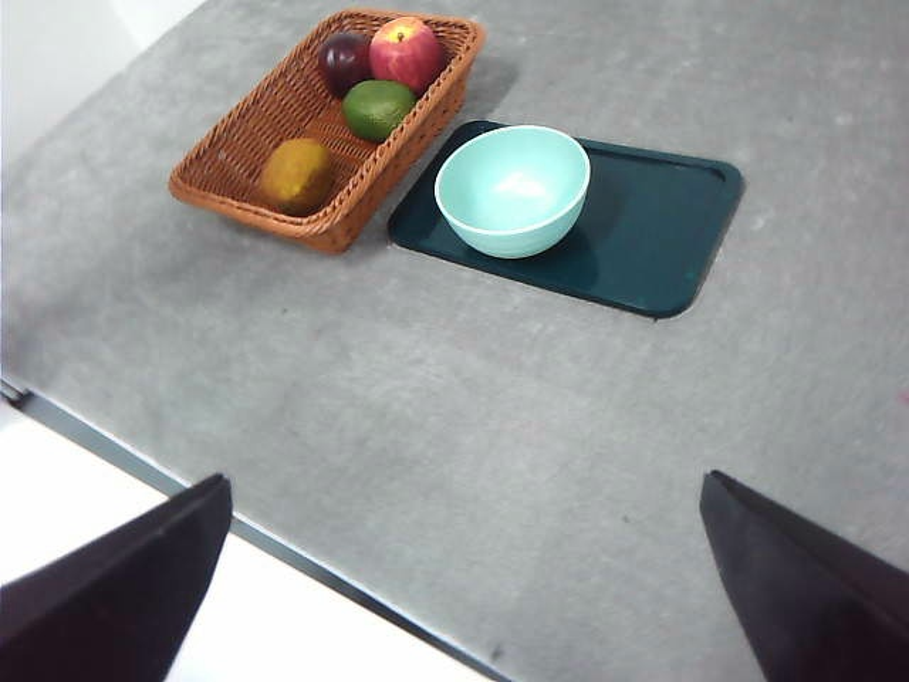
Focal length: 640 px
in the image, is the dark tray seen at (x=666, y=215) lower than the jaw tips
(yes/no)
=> No
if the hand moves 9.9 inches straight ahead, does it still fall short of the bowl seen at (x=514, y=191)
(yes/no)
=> Yes
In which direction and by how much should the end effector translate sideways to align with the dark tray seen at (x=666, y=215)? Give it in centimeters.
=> Right by 15.9 centimeters
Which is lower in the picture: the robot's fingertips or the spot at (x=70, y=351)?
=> The robot's fingertips
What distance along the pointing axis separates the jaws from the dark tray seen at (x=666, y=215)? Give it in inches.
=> 16.0 inches
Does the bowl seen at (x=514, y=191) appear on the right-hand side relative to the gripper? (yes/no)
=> Yes
